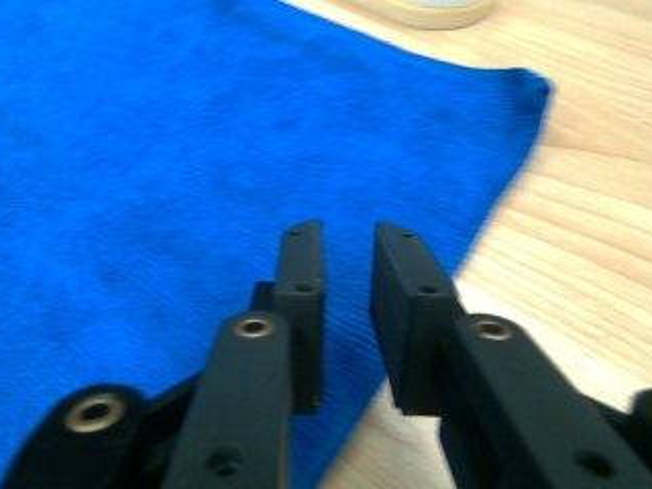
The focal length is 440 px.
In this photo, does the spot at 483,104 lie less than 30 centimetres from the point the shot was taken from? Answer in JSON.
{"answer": true}

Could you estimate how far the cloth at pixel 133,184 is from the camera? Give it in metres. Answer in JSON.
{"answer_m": 0.156}

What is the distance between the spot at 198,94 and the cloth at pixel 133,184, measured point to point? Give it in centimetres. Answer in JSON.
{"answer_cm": 5.1}

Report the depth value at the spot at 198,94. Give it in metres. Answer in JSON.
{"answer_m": 0.182}

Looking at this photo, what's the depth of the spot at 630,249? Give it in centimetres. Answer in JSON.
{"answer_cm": 14.9}

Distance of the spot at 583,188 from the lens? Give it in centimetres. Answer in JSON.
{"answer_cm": 16.2}

